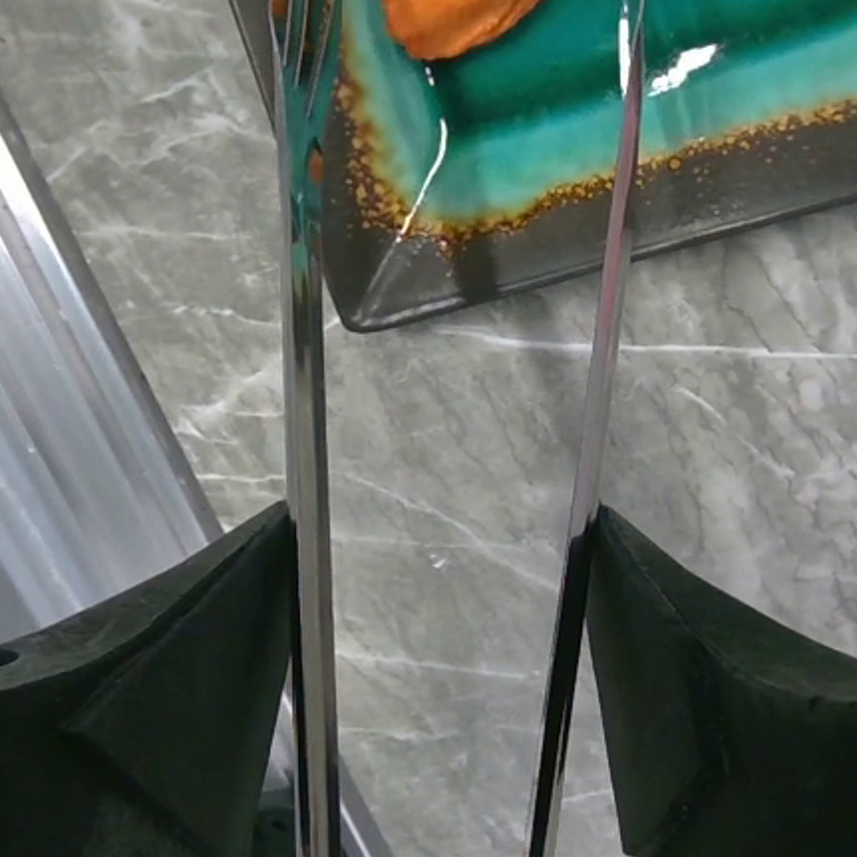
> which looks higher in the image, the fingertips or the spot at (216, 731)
The fingertips.
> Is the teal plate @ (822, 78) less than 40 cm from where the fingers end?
Yes.
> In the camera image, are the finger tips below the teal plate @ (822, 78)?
Yes.
